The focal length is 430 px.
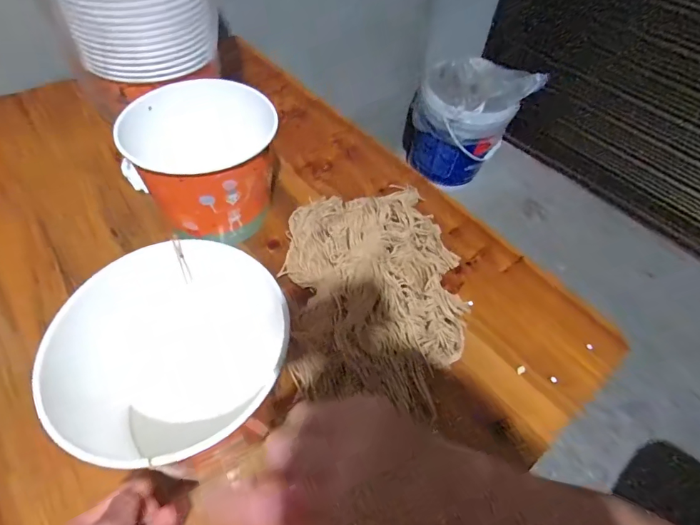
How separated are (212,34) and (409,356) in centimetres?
43.9

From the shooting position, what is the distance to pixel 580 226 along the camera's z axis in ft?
5.348

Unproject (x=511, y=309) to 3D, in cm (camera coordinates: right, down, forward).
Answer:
(18.5, 5.2, 49.9)

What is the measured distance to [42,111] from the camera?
2.089 ft

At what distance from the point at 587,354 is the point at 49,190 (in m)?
0.674

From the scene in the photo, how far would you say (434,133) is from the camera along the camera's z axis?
1.400 metres

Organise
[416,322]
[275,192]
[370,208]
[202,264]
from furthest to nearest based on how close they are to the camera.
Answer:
[275,192] > [370,208] > [416,322] > [202,264]

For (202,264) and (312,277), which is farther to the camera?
(312,277)

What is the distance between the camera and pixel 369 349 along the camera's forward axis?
1.333 ft

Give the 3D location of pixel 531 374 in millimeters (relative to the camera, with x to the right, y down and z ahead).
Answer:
(183, 112, 446)

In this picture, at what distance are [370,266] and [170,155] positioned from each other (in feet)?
0.756

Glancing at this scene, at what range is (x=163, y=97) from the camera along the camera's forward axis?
456 millimetres

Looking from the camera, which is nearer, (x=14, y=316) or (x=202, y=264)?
(x=202, y=264)

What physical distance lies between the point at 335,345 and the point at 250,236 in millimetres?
193

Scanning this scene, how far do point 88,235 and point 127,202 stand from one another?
0.062 metres

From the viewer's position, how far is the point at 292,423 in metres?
0.255

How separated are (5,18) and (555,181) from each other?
1.736 m

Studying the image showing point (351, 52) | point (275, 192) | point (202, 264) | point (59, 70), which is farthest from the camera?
point (351, 52)

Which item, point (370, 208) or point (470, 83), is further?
point (470, 83)

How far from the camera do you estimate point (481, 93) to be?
1.412 meters

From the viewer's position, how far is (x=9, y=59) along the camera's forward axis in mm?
641

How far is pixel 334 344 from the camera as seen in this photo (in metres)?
0.403

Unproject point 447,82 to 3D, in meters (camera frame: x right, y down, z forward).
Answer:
(0.335, -0.617, 1.424)
